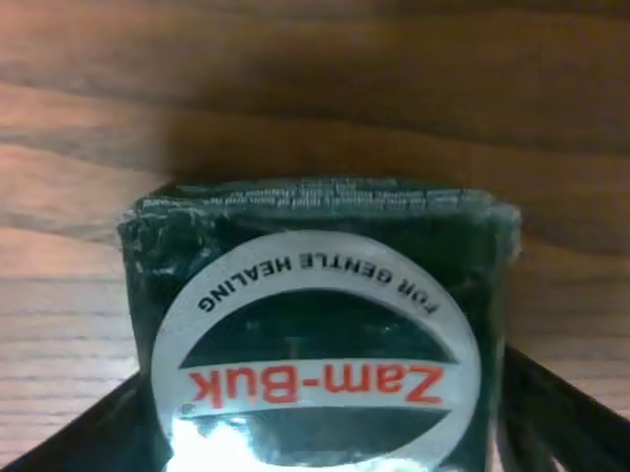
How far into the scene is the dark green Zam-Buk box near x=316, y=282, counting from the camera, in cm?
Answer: 6.8cm.
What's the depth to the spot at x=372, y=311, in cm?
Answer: 6.9cm.
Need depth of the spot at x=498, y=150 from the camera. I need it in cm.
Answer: 8.6cm.
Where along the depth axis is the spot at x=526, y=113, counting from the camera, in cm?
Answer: 8.4cm.
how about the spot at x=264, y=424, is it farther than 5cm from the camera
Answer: Yes.
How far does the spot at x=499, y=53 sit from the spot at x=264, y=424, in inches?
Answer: 3.2in.
